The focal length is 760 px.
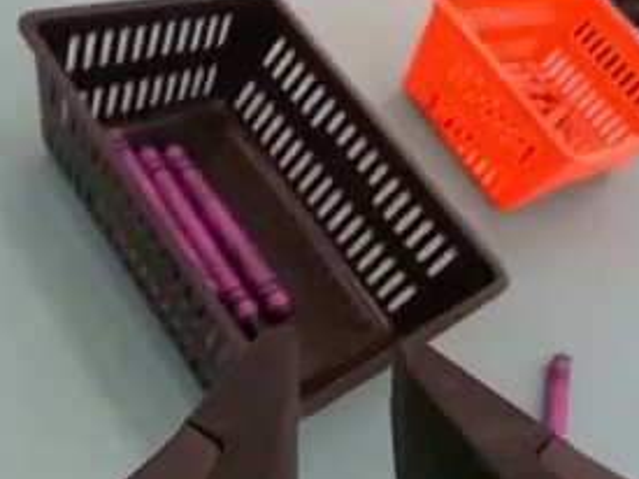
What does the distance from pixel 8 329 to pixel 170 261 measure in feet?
0.179

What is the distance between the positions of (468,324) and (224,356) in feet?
0.449

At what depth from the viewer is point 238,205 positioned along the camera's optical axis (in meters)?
0.297

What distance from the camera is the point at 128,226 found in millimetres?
234

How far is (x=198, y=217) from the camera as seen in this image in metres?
0.279

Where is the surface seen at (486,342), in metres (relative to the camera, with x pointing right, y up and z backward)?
(0.069, -0.043, -0.315)

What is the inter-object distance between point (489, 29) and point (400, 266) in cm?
19.3

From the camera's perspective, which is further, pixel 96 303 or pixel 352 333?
pixel 352 333

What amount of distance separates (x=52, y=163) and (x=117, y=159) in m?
0.058

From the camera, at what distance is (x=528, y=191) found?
1.186 feet

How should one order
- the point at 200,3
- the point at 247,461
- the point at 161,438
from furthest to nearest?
1. the point at 200,3
2. the point at 161,438
3. the point at 247,461

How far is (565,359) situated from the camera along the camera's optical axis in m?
0.323

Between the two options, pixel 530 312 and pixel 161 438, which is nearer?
pixel 161 438

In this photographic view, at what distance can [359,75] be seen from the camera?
38.9cm

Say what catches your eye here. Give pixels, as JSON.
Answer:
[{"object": "black mesh bin", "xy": [256, 182]}]

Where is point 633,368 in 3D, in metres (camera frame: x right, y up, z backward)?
(0.141, -0.058, -0.344)

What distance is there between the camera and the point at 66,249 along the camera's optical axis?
250 mm

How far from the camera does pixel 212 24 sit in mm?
287
